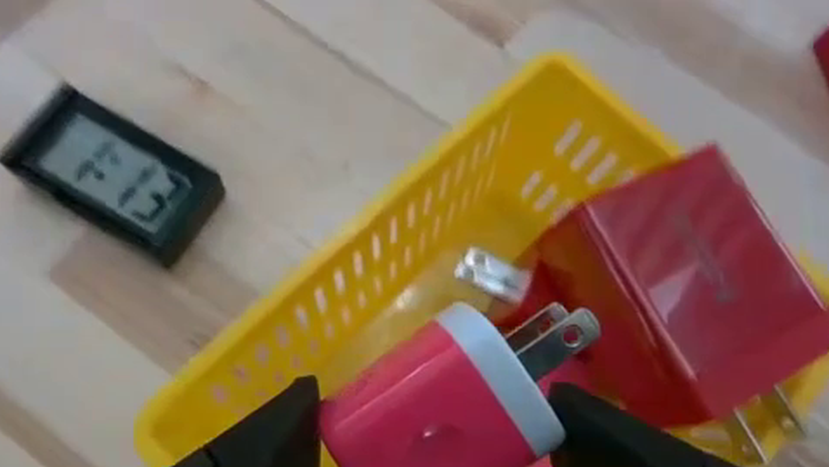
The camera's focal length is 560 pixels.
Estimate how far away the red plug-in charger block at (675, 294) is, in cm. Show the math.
Actual size ≈ 5.4 cm
Endpoints: (605, 193), (749, 400)
Apparent size = √((749 − 605)² + (400 − 193)²) = 252 px
Depth = focal length × actual size / apparent size = 560 × 5.4 / 252 = 12.0 cm
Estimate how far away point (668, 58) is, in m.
0.239
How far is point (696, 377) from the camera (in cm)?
11.8
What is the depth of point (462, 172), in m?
0.168
